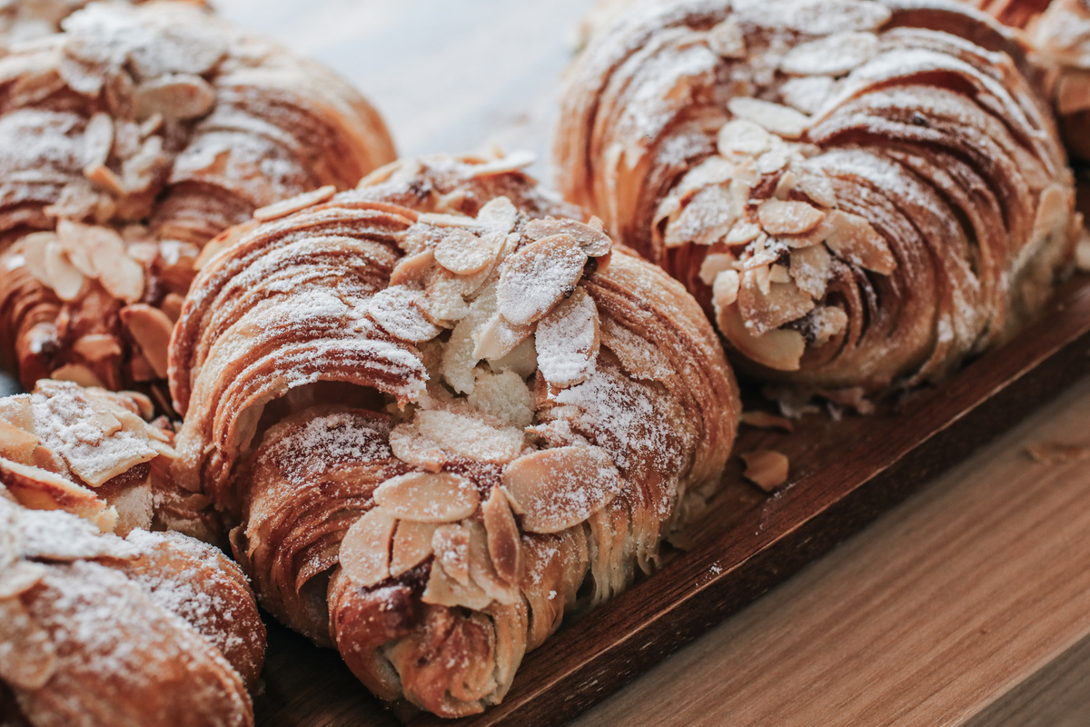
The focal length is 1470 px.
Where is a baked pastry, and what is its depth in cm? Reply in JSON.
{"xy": [445, 420], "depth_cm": 26.1}
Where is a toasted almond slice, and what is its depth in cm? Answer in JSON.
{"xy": [560, 486], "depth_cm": 25.2}
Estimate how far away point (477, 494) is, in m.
0.25
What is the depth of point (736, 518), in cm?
28.8
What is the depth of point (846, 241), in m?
0.29
